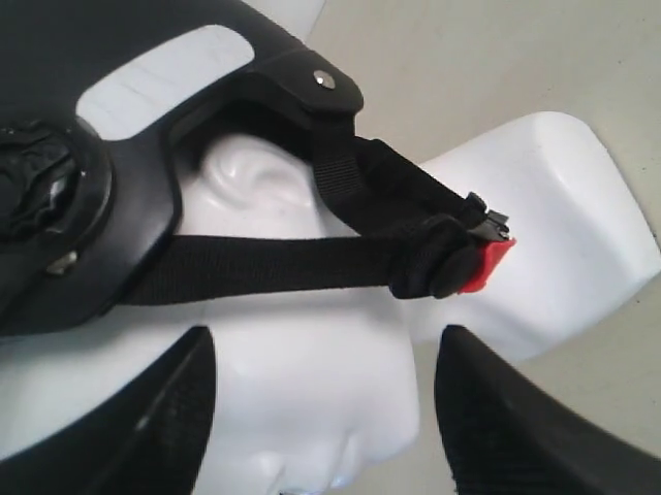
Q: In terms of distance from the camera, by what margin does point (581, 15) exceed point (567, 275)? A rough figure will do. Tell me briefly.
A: Roughly 51 mm farther from the camera.
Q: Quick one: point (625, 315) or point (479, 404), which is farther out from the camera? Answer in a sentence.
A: It would be point (625, 315).
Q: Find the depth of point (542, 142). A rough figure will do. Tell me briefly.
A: Looks like 300 mm.
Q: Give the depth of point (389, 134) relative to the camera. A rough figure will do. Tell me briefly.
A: Estimated at 553 mm.
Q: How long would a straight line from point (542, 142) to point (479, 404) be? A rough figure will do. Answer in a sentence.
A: The distance is about 242 mm.
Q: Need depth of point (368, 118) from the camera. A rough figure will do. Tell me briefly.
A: Maybe 590 mm.
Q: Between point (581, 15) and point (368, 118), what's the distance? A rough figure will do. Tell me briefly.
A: Estimated: 274 mm.
